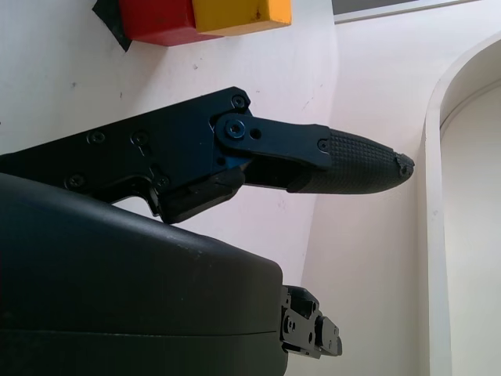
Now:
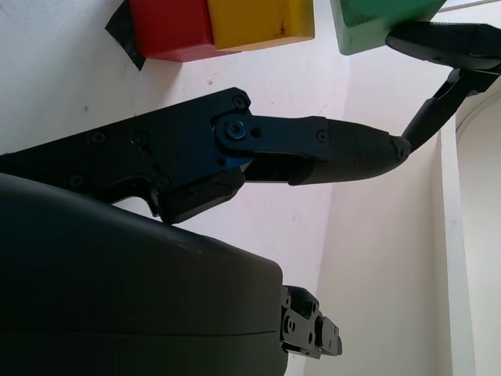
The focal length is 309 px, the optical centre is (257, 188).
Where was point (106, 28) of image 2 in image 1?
[93, 9]
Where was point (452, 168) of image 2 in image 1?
[436, 161]
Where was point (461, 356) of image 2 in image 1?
[438, 338]
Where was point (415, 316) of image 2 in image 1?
[397, 304]
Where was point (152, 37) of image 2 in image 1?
[137, 19]
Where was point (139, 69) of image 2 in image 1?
[125, 51]
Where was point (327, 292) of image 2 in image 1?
[314, 281]
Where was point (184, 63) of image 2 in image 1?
[169, 47]
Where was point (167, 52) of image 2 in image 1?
[152, 35]
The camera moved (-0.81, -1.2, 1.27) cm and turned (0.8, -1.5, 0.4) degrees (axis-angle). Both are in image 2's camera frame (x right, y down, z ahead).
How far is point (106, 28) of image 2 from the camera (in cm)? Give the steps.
Match in image 1: (93, 9)
Lens distortion: small
Corrected for the turn = (93, 9) rotated by (-0.8, 1.5, -0.4) degrees = (103, 18)
Shift in y = 18 − 28 = -10 px
Pixels from centre = 18 − 188 = -170 px
Depth = (focal length × move down − pixels from centre × move ahead) ÷ shift = (309 × (-1.2) − (-170) × 1.27) ÷ (-10) = (-370.8 − (-215.9)) ÷ (-10) = -154.9 ÷ (-10) = 15.5 cm
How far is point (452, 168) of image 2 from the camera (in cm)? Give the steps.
Match in image 1: (436, 161)
Lens distortion: small
Corrected for the turn = (436, 161) rotated by (-0.8, 1.5, -0.4) degrees = (447, 164)
Shift in x = 447 − 452 = -5 px, too small to triangulate
Depth ≈ 73.9 cm
